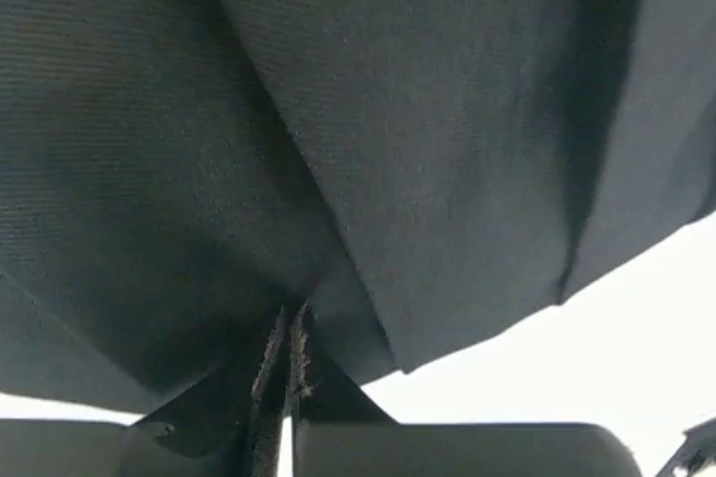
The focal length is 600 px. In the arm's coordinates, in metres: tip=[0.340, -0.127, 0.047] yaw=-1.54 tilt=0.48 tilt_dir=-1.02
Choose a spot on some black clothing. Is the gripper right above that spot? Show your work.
Black clothing: at (284, 107)
Spot straight below the gripper: (288, 314)
Offset right in the image ≈ -0.004 m
Offset up in the image ≈ 0.060 m
Image right, in the arm's axes = (cos(yaw), sin(yaw)) = (cos(-1.54), sin(-1.54)) = (0.031, -1.000)
Image up, in the arm's axes = (-sin(yaw), cos(yaw)) = (1.000, 0.031)
Move = offset right × image right + offset up × image up = -0.004 × (0.031, -1.000) + 0.060 × (1.000, 0.031) = (0.060, 0.006) m
Goal = tip + move = (0.340, -0.127) + (0.060, 0.006) = (0.400, -0.121) m
Distance to move = √(0.060² + 0.006²) = 0.060 m
Lined up (within 0.02 m)? 0.060 ≥ 0.02, so no
